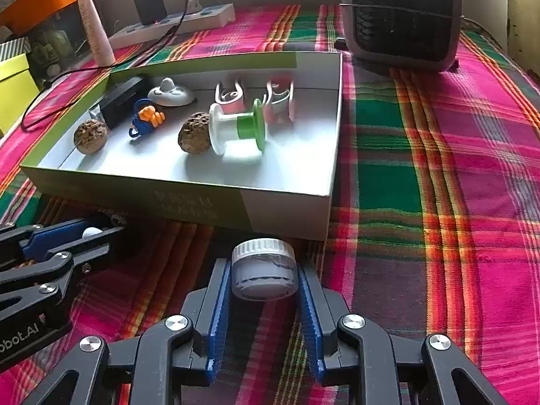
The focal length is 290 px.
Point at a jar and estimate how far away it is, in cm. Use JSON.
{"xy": [263, 268], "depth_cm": 10.8}
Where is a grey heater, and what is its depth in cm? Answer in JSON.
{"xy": [401, 5], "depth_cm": 18.9}
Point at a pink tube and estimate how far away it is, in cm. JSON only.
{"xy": [94, 28], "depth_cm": 34.3}
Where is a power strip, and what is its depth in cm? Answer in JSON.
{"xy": [206, 20], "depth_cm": 39.9}
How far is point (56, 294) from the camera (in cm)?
7.6
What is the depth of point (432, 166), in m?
0.158
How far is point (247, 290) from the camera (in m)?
0.107
